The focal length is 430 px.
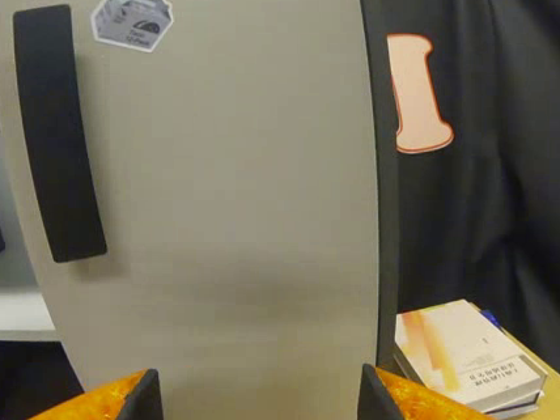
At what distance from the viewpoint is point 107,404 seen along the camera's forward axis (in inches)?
4.47

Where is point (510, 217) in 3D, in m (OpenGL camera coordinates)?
(0.577, -0.026, -0.920)

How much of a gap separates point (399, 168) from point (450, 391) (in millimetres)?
549

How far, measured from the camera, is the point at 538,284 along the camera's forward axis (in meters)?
0.852

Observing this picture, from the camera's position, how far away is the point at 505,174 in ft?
2.996

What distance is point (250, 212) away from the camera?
0.278 metres

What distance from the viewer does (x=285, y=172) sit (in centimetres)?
28.1

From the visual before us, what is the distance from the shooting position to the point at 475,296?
1004mm

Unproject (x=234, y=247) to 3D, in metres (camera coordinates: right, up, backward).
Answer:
(-0.031, -0.030, -0.280)

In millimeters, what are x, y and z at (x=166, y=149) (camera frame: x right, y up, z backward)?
(-70, 42, -247)

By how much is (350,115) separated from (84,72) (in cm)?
18.3

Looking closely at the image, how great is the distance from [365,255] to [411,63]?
2.312 feet

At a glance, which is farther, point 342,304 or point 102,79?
point 342,304

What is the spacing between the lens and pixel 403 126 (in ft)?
2.812

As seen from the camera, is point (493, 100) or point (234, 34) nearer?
point (234, 34)

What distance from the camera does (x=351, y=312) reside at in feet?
1.095

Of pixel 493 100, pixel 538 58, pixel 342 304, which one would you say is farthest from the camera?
pixel 493 100

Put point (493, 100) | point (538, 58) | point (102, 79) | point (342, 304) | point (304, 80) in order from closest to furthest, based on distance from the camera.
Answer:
point (102, 79)
point (304, 80)
point (342, 304)
point (538, 58)
point (493, 100)

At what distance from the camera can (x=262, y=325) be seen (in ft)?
0.999

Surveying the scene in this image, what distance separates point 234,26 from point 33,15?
0.416ft

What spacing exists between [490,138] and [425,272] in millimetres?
411

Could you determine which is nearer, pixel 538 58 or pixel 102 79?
pixel 102 79

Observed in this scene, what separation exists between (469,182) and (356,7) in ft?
2.640
